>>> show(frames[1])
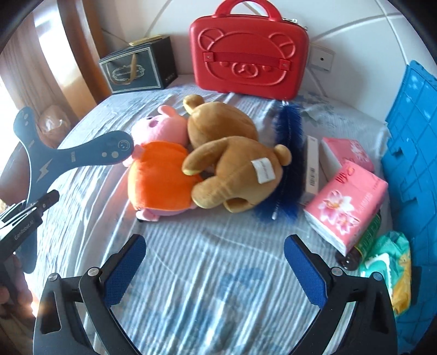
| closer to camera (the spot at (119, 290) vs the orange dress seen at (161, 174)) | the spot at (119, 290) |
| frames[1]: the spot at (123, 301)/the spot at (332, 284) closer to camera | the spot at (332, 284) |
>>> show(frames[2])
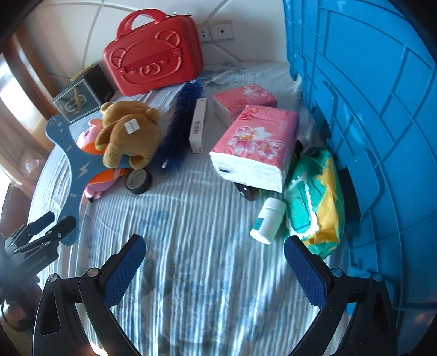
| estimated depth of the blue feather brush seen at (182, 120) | 31.9 centimetres |
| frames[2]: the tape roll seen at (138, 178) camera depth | 29.0 centimetres |
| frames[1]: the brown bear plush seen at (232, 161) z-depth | 16.7 centimetres |
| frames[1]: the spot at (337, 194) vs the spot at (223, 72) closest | the spot at (337, 194) |
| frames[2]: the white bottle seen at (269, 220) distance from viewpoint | 20.4 centimetres |
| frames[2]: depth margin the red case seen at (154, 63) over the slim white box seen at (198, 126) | 6.6 centimetres |
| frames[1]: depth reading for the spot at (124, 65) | 38.9 centimetres |
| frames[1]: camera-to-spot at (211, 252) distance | 22.2 centimetres |
